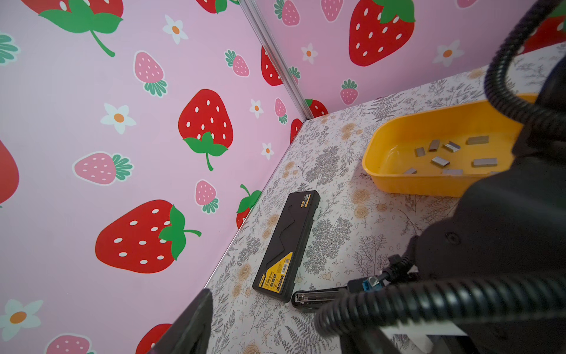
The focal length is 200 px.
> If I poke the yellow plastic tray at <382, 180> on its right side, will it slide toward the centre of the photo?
yes
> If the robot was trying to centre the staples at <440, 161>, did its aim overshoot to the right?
no
